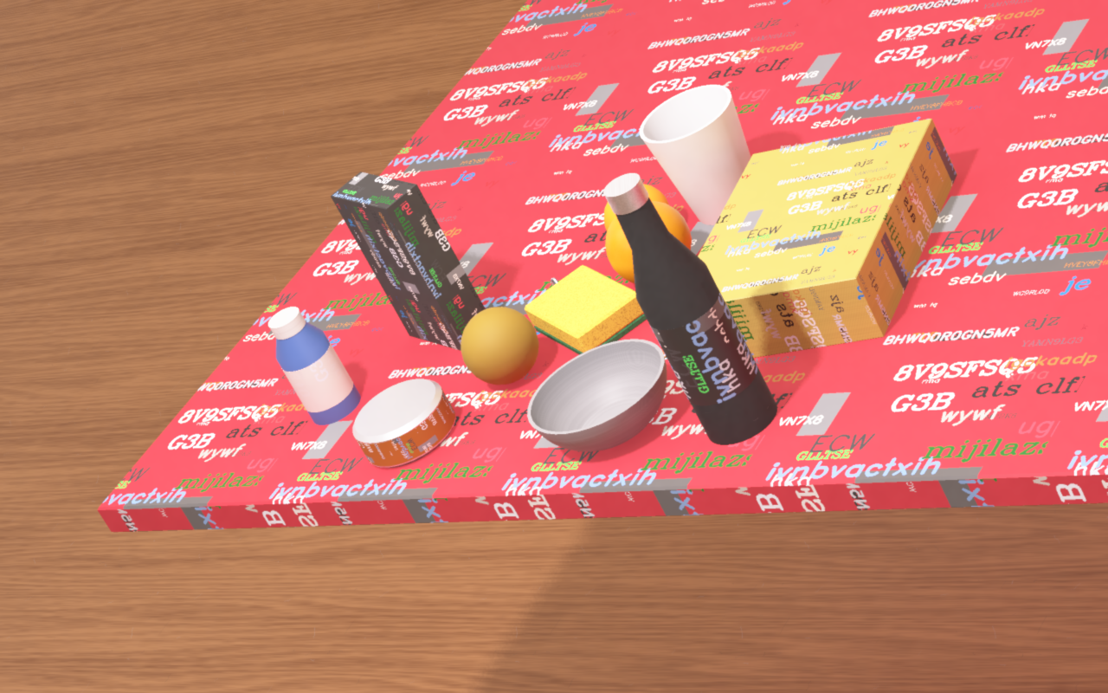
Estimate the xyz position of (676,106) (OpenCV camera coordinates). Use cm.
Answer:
(10.8, -21.2, 281.0)

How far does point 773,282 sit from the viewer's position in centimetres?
254.1

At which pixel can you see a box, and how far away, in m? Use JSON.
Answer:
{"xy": [409, 256], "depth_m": 2.763}

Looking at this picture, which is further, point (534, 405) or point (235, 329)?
point (235, 329)

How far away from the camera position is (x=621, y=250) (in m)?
2.720

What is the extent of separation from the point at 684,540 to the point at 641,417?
1.181 metres

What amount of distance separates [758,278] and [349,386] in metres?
0.437

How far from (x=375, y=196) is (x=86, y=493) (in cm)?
181.2

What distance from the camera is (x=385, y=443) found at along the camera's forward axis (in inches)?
105.31

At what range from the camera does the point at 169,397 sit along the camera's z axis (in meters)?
4.608

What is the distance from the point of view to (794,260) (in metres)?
2.556

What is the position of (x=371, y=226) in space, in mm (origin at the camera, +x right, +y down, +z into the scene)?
(-160, -105, 2783)

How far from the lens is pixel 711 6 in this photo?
3181 mm

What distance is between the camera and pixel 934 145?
264.7cm

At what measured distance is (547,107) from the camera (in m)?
3.156

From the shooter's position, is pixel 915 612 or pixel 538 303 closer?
pixel 538 303

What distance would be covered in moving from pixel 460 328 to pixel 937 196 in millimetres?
445
